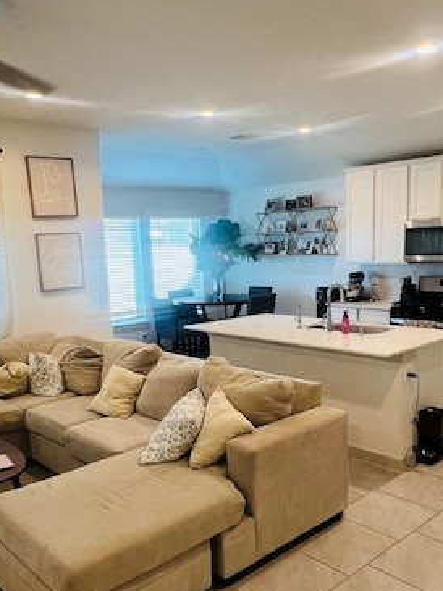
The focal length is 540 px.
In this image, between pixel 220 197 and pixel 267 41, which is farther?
pixel 220 197

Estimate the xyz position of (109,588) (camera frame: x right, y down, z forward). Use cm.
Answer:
(-43, 114, 199)

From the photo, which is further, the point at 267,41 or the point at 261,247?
the point at 261,247

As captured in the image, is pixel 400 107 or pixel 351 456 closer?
pixel 351 456

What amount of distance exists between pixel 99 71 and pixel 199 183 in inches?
167

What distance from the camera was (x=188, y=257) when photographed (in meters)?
8.08

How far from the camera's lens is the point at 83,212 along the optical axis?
554 cm

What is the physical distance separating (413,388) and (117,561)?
2.46m

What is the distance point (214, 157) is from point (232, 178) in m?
0.56

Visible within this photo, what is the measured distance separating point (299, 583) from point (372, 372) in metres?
1.67

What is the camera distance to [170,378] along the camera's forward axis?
3501 millimetres

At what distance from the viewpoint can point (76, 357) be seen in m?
4.50

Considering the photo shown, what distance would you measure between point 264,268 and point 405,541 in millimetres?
5526

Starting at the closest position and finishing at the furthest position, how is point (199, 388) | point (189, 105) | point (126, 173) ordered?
point (199, 388) → point (189, 105) → point (126, 173)

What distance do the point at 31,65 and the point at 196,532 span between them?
9.88 feet

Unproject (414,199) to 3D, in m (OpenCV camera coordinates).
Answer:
(2.08, -0.99, 5.86)

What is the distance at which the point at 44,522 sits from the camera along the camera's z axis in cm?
222

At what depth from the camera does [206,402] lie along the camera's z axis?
9.52ft

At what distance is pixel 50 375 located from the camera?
438 cm

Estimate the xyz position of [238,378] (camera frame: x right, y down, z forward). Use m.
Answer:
(0.10, 0.48, 2.99)

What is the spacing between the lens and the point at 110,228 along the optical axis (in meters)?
7.25

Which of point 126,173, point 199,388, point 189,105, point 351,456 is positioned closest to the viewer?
point 199,388

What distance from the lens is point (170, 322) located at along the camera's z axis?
24.8ft
